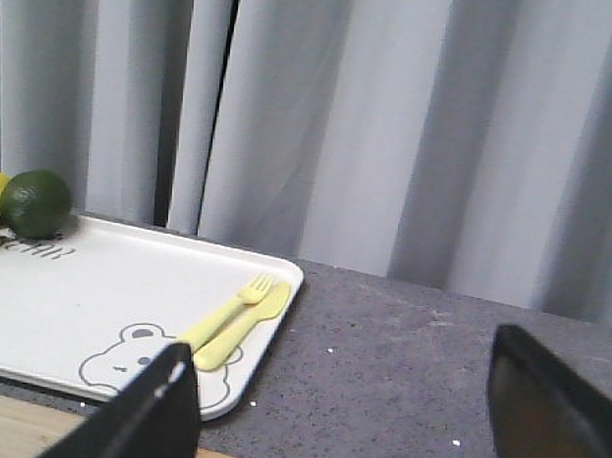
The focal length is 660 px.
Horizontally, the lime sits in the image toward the left.
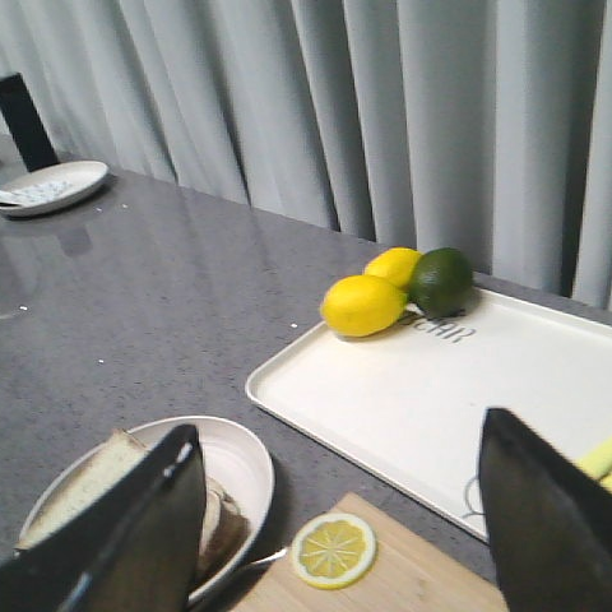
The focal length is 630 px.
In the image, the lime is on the right.
